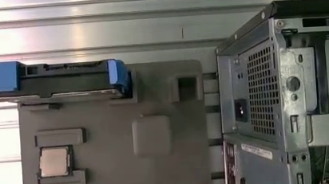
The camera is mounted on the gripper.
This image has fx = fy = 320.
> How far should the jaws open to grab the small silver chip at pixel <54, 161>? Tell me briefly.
I'd put it at 3.4 centimeters.
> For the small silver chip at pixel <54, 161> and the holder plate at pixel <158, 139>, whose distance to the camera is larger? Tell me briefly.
That would be the small silver chip.
